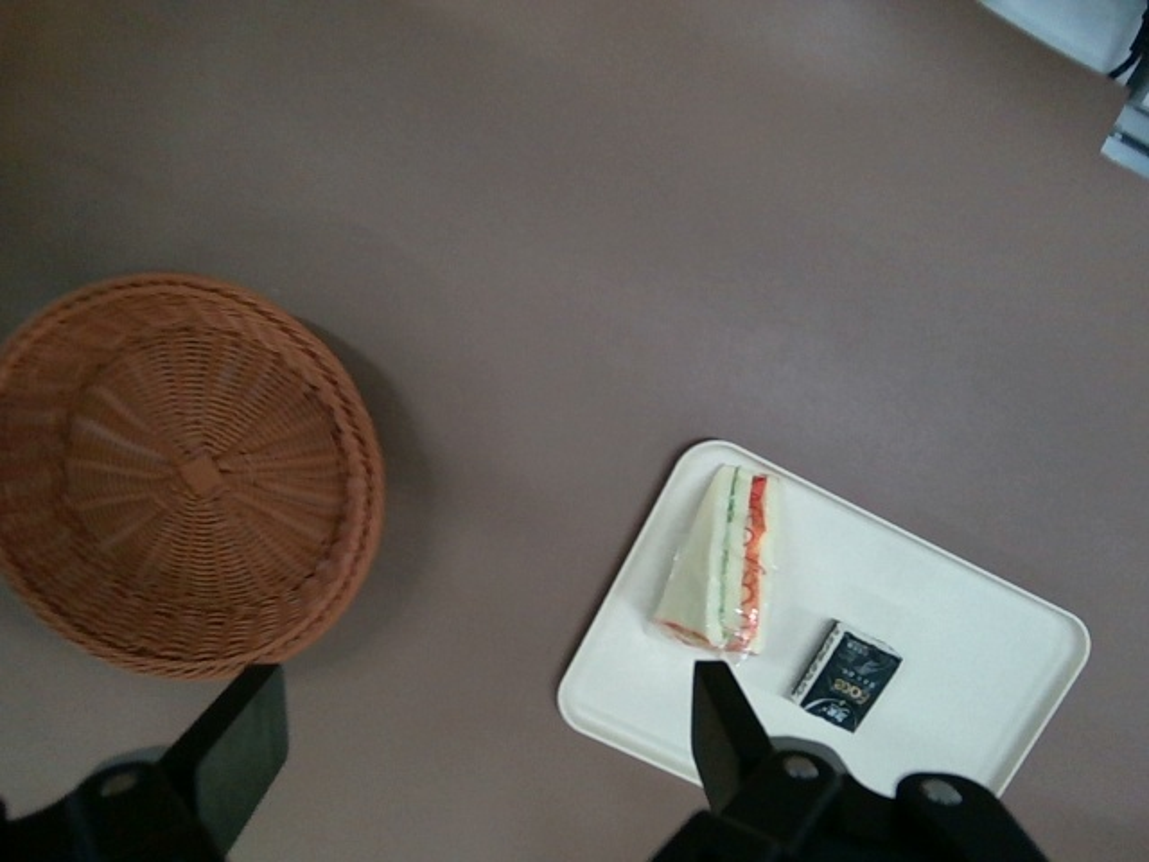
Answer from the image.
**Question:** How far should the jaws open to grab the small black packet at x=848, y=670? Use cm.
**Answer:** 5.7 cm

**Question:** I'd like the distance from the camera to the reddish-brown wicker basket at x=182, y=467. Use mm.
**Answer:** 528 mm

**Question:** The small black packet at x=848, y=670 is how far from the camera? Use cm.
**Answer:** 54.5 cm

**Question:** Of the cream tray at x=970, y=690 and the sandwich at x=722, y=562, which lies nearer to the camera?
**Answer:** The sandwich

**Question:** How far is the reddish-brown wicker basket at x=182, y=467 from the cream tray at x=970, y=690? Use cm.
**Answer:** 65.5 cm

